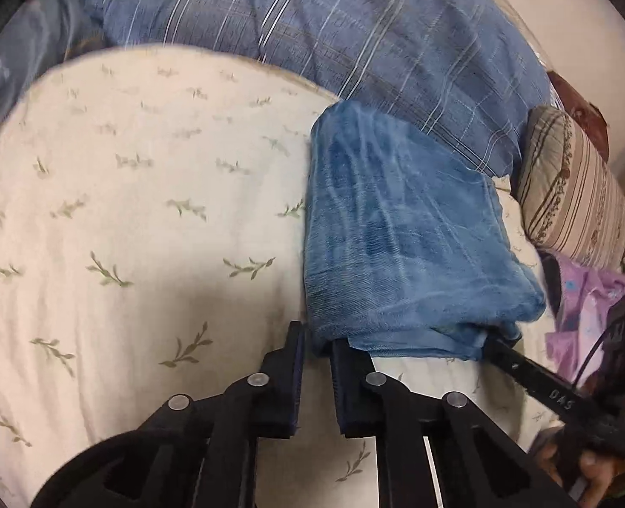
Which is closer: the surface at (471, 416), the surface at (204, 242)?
the surface at (471, 416)
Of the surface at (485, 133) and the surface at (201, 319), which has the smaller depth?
the surface at (201, 319)
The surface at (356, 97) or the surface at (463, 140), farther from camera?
the surface at (463, 140)
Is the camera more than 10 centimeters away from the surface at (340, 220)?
yes
